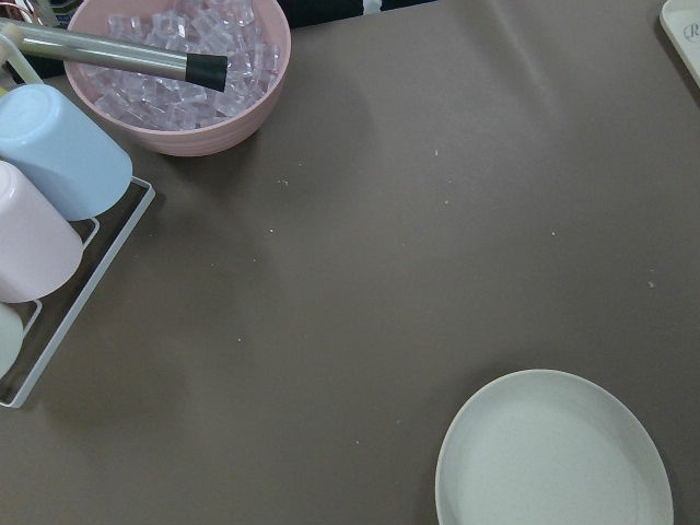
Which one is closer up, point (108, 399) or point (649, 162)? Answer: Point (108, 399).
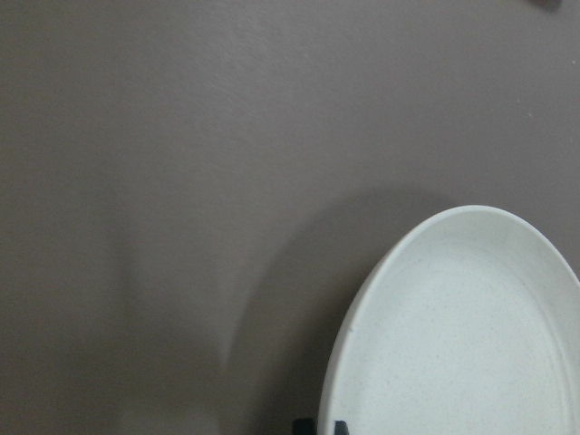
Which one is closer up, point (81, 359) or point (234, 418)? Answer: Point (81, 359).
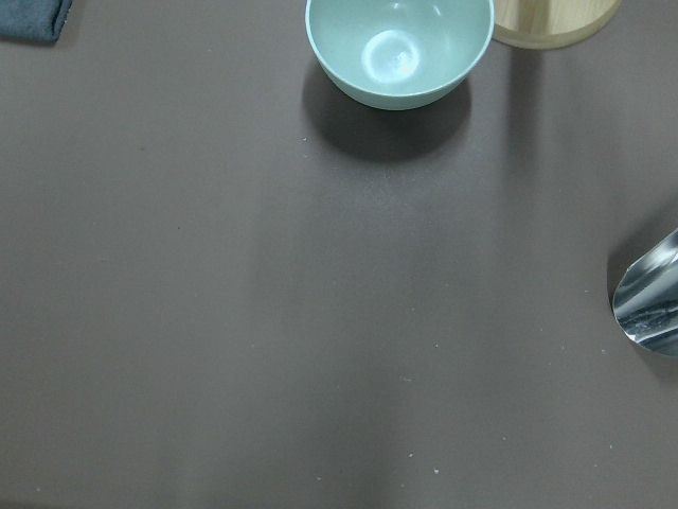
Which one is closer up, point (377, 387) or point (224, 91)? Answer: Point (377, 387).
